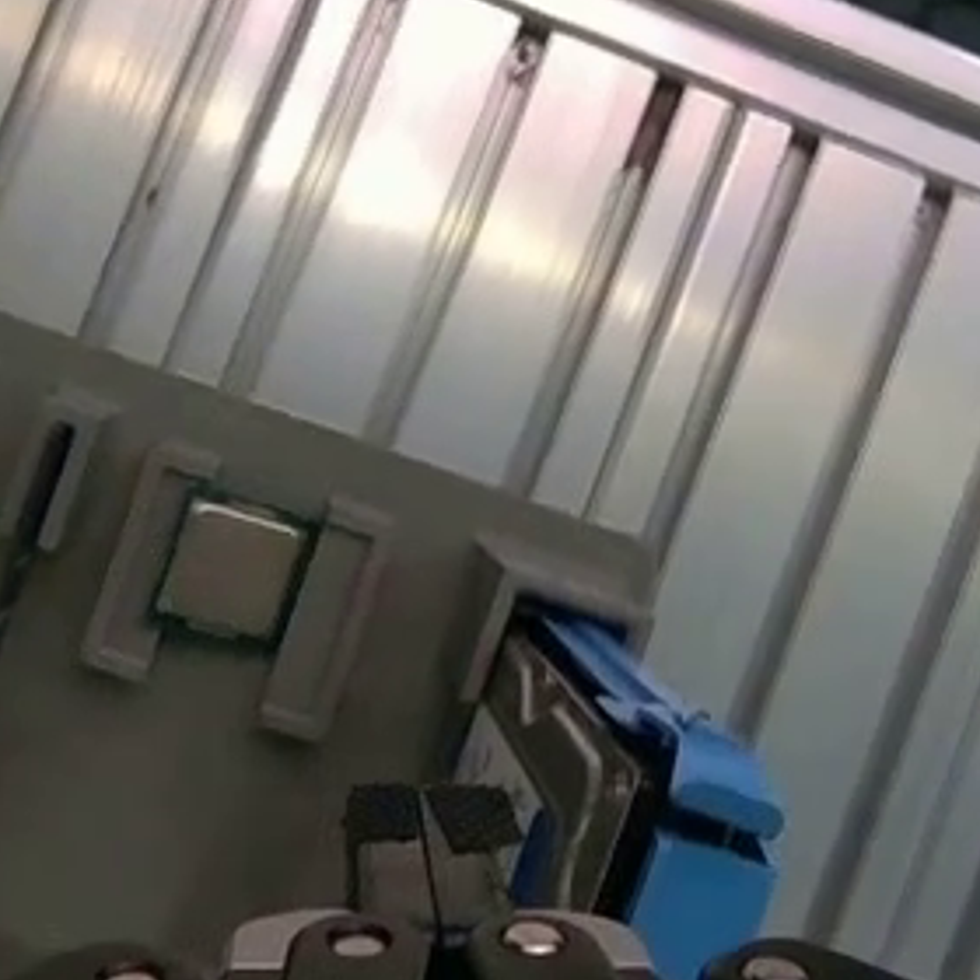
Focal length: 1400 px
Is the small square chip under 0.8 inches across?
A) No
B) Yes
A)
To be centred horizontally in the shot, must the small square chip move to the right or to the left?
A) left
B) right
B)
